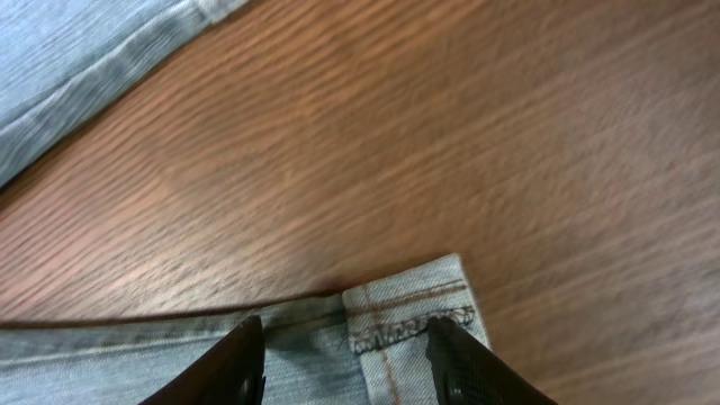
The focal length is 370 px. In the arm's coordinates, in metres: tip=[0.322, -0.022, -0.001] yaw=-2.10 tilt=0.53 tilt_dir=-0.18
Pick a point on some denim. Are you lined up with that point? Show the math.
Denim: at (345, 339)
Going straight down, the gripper lands at: (364, 323)
Gap right in the image: about -0.005 m
Gap up in the image: about -0.005 m
Image right, in the arm's axes = (cos(yaw), sin(yaw)) = (cos(-2.10), sin(-2.10)) = (-0.505, -0.863)
Image up, in the arm's axes = (-sin(yaw), cos(yaw)) = (0.863, -0.505)
Move = gap right * image right + gap up * image up = -0.005 * (-0.505, -0.863) + (-0.005) * (0.863, -0.505) = (-0.002, 0.007) m
Goal = tip + move = (0.322, -0.022) + (-0.002, 0.007) = (0.320, -0.015) m
Length of the move = sqrt((-0.002)^2 + 0.007^2) = 0.007 m
Lined up (within 0.02 m)? 0.007 < 0.02, so yes
